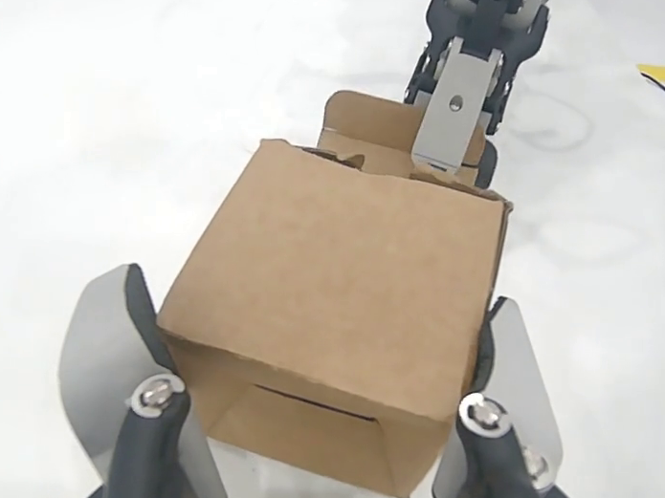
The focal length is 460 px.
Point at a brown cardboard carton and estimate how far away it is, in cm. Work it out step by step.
Position in the image: (322, 314)
Endpoints: (193, 251), (473, 357)
Apparent size = sqrt((473 - 193)^2 + (357 - 251)^2) = 299 px
Real size: about 7.9 cm
Depth = focal length * real size / apparent size = 460 * 7.9 / 299 = 12.2 cm
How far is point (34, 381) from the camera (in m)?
0.184
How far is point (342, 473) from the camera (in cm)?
15.9
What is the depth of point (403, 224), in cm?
13.8
